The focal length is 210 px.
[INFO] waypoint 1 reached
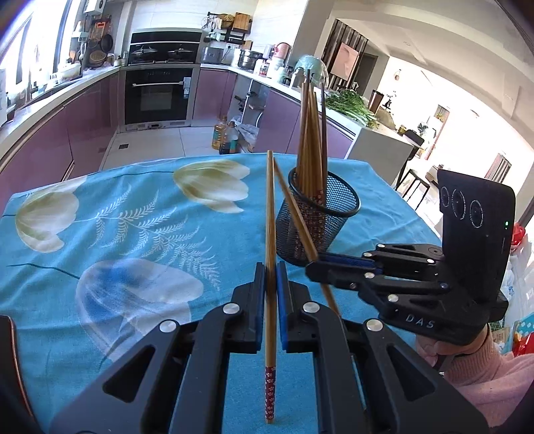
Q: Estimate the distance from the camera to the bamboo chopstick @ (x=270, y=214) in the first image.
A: 153 millimetres, roughly.
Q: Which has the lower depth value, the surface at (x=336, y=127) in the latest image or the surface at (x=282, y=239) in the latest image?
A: Closer: the surface at (x=282, y=239) in the latest image
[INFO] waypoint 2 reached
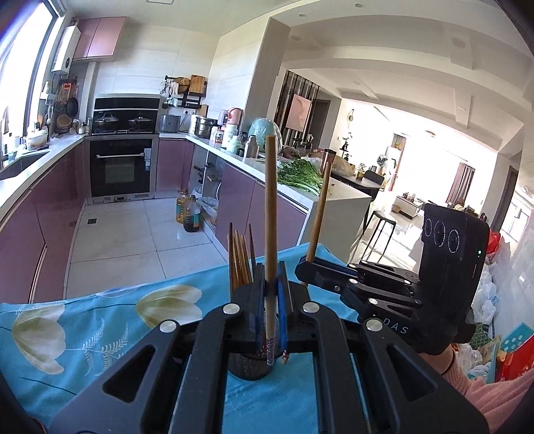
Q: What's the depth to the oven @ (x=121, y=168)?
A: 1779 millimetres, roughly.
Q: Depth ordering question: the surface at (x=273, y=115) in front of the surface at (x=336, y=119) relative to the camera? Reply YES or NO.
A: YES
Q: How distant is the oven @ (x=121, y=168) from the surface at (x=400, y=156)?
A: About 6333 millimetres apart.
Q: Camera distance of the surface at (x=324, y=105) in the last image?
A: 4023 millimetres.
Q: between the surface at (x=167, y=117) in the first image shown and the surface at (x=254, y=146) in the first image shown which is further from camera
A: The surface at (x=167, y=117) in the first image shown, I'd say.
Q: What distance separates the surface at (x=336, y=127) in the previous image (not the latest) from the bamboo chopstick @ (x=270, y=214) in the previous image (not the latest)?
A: Looks like 822 millimetres.
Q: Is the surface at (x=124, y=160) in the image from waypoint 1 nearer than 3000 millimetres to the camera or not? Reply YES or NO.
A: YES
